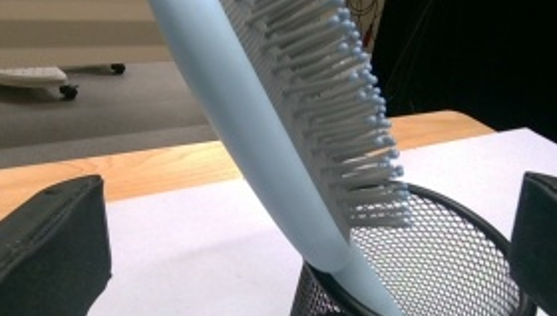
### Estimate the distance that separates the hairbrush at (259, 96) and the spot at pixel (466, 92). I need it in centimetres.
Approximately 156.3 cm

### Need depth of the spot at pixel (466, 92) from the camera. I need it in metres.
Approximately 1.505 m

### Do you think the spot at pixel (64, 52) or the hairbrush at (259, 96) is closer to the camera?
The hairbrush at (259, 96)

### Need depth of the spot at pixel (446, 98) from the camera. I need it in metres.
Approximately 1.526 m

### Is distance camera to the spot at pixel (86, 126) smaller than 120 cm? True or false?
False

